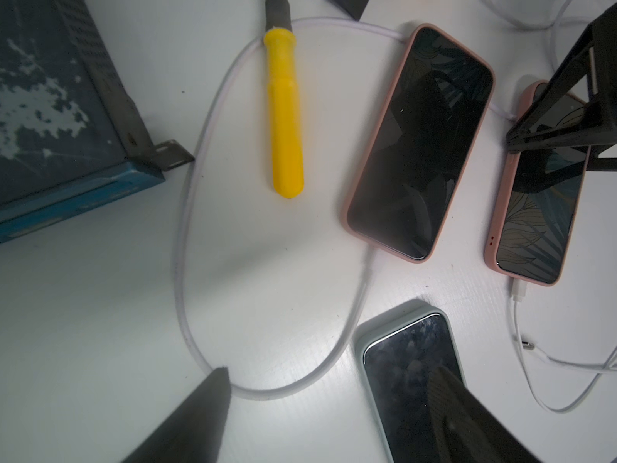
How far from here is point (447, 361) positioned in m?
0.186

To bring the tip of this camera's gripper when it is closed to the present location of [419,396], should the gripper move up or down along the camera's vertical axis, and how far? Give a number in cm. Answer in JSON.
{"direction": "down", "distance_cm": 6.3}

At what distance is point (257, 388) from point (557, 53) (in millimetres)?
351

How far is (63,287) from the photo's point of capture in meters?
0.157

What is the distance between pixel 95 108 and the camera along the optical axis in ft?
0.387

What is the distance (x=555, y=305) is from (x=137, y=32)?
36.6 cm

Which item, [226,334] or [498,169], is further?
[498,169]

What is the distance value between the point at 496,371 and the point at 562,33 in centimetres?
28.0

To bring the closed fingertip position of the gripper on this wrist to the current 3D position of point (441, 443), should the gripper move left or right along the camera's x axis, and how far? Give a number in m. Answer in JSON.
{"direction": "right", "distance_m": 0.036}

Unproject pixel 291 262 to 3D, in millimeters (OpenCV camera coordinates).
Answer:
(-11, 20, 176)

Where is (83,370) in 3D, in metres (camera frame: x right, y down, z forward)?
(-0.128, 0.075, 0.159)

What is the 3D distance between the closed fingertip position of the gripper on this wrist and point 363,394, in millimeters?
114

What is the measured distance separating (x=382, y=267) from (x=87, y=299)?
182mm

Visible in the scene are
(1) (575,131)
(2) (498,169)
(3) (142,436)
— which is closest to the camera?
(1) (575,131)

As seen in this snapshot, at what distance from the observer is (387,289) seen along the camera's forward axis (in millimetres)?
188

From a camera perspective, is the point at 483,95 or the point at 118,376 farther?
the point at 483,95

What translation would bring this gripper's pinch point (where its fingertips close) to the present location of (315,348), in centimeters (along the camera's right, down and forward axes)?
(-0.2, 2.6, 8.5)

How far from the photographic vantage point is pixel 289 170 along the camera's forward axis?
16.0 centimetres

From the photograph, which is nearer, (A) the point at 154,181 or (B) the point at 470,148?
(A) the point at 154,181

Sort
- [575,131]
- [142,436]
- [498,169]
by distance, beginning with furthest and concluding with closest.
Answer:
[498,169], [142,436], [575,131]

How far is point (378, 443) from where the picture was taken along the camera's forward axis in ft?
0.619

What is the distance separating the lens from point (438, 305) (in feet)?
0.640

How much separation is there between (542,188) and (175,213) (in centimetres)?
27.4

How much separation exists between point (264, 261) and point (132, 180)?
8.2 centimetres

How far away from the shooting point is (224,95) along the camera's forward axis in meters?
0.167

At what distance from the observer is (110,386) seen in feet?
0.528

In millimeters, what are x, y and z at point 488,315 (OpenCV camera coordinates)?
(148, 65, 202)
